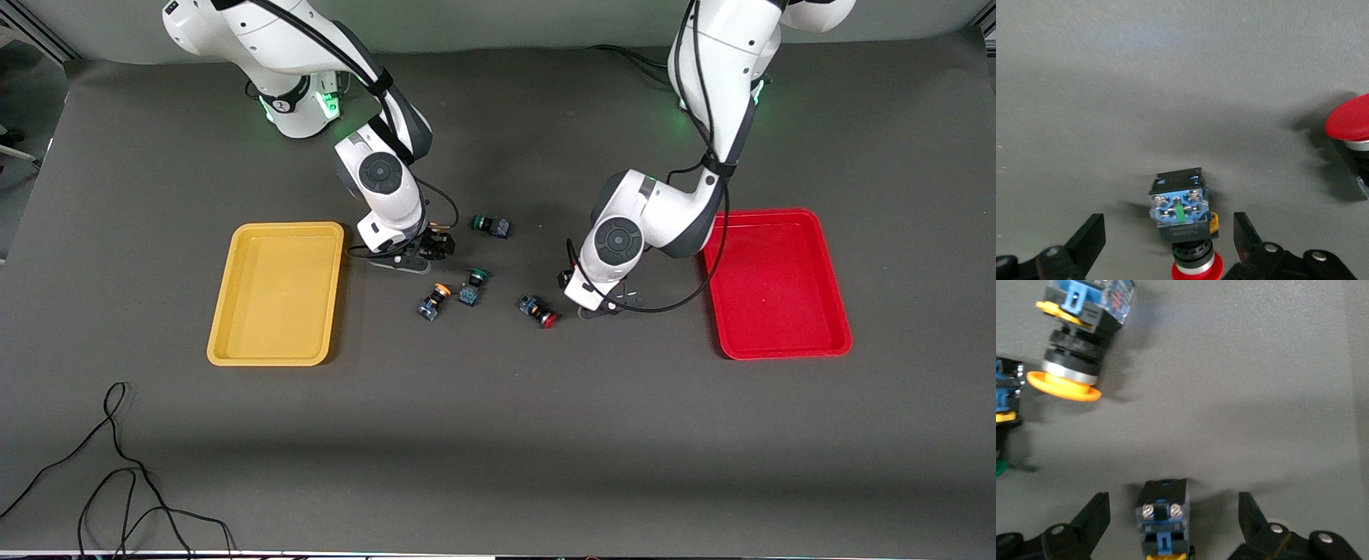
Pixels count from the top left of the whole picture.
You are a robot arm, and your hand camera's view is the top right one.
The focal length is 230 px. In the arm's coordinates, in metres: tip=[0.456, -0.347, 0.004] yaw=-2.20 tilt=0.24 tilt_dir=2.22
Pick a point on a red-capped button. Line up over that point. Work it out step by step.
Red-capped button: at (1181, 218)
Going straight down, the gripper lands at: (1170, 228)
Error right in the image ≈ 0.011 m
Error up in the image ≈ 0.023 m
Image right, in the arm's axes = (cos(yaw), sin(yaw)) = (cos(-2.20), sin(-2.20)) = (-0.589, -0.808)
Image up, in the arm's axes = (-sin(yaw), cos(yaw)) = (0.808, -0.589)
Move = error right × image right + error up × image up = 0.011 × (-0.589, -0.808) + 0.023 × (0.808, -0.589) = (0.012, -0.022) m
Goal = tip + move = (0.456, -0.347) + (0.012, -0.022) = (0.468, -0.369) m
Distance to move = √(0.012² + (-0.022)²) = 0.025 m
Lined up before the move (within 0.02 m)? 0.025 ≥ 0.02, so no
